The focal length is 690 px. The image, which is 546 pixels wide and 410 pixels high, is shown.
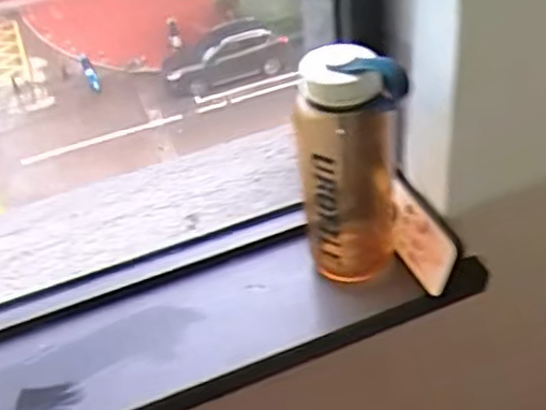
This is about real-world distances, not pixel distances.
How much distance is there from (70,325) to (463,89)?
0.513 m

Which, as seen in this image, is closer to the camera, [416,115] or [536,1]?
[536,1]

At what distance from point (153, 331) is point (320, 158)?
0.847 feet

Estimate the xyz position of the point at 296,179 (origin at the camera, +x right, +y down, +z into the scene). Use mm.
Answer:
(32, -34, 938)

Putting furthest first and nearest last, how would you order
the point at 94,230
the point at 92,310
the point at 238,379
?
1. the point at 94,230
2. the point at 92,310
3. the point at 238,379

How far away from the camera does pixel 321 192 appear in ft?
2.165

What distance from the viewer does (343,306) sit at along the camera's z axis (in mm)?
722

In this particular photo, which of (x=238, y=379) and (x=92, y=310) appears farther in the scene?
(x=92, y=310)

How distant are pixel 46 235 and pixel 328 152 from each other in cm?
42.7

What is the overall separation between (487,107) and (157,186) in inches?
17.39

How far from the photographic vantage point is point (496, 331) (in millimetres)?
1186

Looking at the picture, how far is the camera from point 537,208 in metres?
1.043

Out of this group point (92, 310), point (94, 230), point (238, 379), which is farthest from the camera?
point (94, 230)

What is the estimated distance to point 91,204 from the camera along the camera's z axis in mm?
929

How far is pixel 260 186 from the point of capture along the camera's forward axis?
36.14 inches

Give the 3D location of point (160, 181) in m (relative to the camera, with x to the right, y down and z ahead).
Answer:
(-0.153, -0.031, 0.956)

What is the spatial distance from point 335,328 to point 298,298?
0.056 m

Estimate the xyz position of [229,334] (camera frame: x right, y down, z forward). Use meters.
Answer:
(-0.045, 0.133, 0.717)

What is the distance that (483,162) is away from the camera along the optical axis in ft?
2.947

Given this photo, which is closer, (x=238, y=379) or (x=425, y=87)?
(x=238, y=379)

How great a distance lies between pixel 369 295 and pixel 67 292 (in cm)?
32.7

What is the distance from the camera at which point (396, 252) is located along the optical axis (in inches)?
29.79

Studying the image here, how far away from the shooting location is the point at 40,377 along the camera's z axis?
2.312ft
